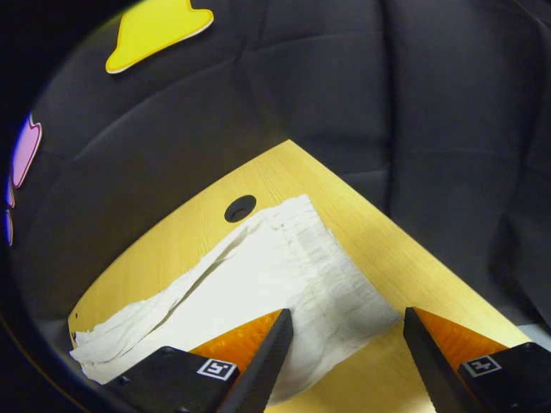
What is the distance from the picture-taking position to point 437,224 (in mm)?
414

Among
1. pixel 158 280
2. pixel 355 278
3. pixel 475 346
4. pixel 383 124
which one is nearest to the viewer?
pixel 475 346

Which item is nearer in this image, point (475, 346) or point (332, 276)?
point (475, 346)

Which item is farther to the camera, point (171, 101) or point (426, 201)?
point (426, 201)

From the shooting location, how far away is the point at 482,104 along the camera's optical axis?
0.671 feet

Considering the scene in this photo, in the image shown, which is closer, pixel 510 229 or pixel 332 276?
pixel 332 276

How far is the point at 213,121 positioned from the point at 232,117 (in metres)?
0.032

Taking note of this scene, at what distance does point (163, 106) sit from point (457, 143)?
486 mm

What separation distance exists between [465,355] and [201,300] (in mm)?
254

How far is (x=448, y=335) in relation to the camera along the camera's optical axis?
0.229ft

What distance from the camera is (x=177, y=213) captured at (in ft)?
1.429

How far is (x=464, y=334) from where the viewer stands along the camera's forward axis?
65mm

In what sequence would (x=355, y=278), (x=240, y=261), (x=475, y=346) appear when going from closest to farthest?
1. (x=475, y=346)
2. (x=355, y=278)
3. (x=240, y=261)

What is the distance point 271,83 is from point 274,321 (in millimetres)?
376

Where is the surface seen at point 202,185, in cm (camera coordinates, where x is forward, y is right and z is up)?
(44.0, -14.8, 4.8)

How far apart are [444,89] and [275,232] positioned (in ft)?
1.149

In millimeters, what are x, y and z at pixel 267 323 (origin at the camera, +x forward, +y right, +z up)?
(126, -9, -82)

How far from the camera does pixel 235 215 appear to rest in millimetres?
334

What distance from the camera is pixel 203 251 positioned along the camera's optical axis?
12.07 inches

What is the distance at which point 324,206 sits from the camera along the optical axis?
10.01 inches

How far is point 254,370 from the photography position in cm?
7.3

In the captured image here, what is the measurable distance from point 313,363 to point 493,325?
0.137 metres

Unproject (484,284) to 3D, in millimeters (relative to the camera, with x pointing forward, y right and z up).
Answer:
(330, 469, -210)
